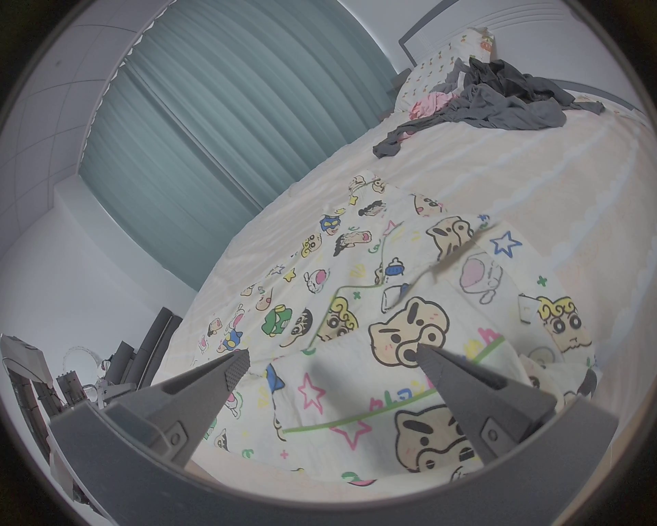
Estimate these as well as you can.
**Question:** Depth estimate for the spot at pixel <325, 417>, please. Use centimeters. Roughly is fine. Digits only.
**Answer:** 9

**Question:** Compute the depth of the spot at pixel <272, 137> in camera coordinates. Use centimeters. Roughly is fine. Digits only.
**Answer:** 123

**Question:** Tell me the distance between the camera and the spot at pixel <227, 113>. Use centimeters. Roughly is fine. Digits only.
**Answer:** 105

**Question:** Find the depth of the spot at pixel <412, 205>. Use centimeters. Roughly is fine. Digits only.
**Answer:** 19

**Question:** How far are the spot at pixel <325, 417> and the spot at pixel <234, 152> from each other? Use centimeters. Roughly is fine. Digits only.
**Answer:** 176

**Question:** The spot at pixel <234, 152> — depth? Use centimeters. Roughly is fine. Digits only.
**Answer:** 126

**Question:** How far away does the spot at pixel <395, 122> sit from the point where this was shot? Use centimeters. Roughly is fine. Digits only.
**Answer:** 69

